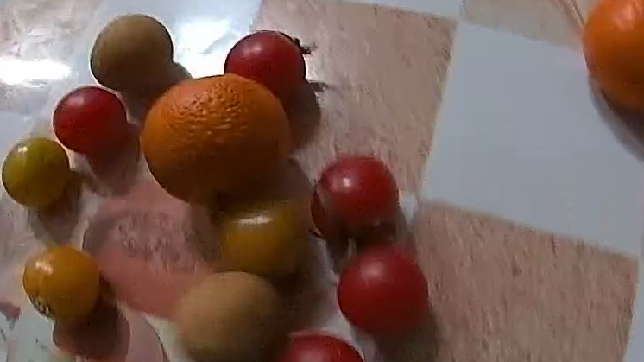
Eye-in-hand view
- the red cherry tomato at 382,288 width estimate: 2 centimetres
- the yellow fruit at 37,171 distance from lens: 14 centimetres
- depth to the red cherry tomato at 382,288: 12 centimetres
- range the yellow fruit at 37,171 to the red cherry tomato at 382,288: 10 centimetres
